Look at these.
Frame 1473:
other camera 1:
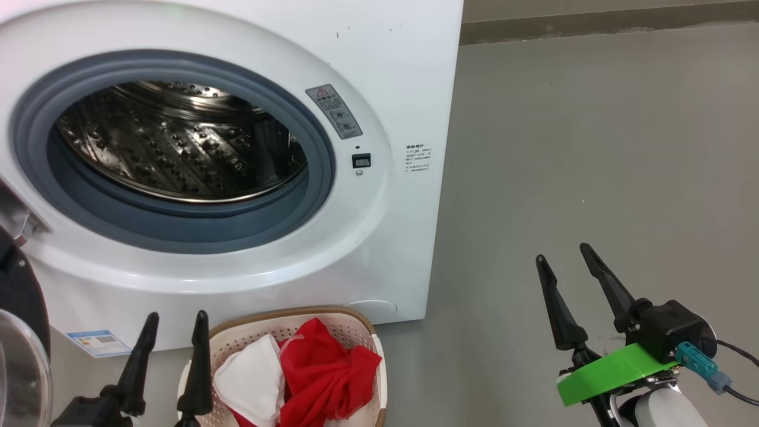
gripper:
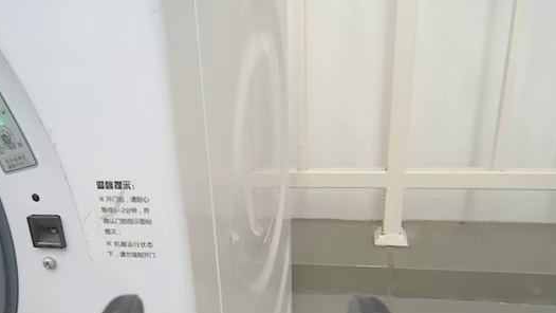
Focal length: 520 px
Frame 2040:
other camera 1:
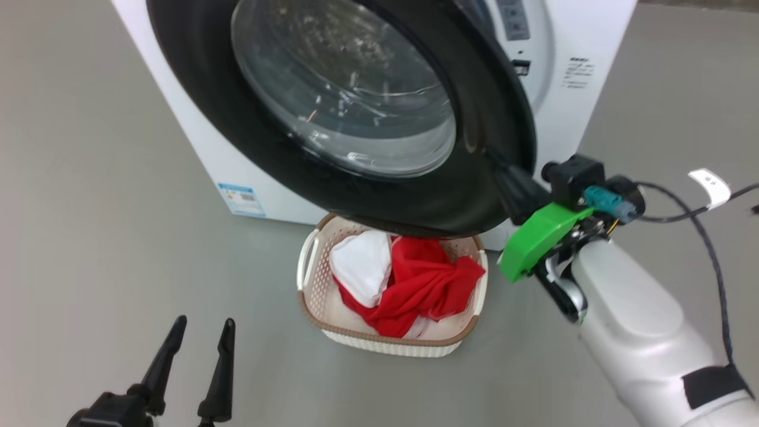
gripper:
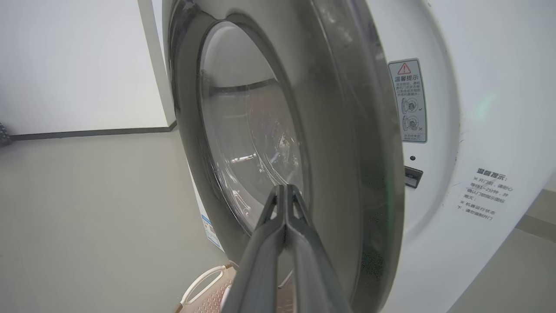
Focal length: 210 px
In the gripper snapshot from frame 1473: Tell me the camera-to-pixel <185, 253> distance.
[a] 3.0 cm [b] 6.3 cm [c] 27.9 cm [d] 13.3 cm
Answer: [c] 27.9 cm
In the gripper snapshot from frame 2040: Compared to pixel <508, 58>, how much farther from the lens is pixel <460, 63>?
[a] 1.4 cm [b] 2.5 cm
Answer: [b] 2.5 cm
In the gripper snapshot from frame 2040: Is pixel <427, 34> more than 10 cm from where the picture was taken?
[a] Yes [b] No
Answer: [a] Yes
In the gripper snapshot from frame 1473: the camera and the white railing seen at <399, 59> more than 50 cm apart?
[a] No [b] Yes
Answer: [b] Yes
